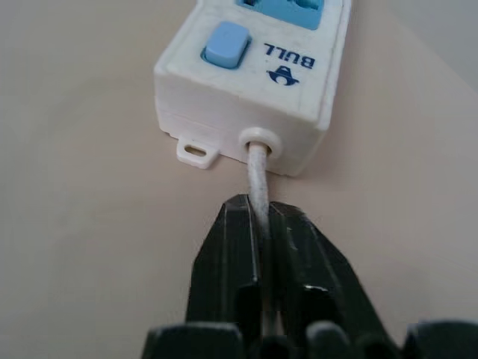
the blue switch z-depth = 102 mm.
